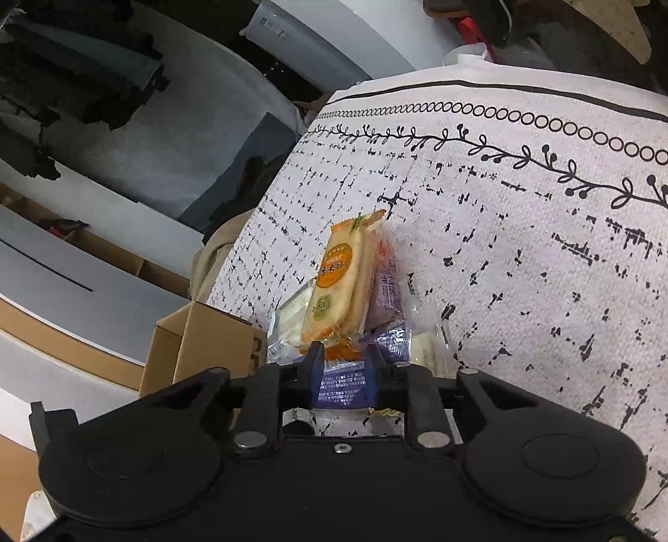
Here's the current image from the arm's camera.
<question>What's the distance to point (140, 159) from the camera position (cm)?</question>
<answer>Around 145.9 cm.</answer>
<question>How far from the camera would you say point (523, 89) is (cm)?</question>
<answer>Around 16.4 cm.</answer>
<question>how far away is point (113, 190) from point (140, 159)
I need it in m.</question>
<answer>Around 0.243 m.</answer>
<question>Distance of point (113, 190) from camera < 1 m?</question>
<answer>Nope.</answer>
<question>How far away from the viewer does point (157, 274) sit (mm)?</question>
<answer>Around 1668 mm.</answer>
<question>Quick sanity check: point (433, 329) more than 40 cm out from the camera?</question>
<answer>Nope.</answer>
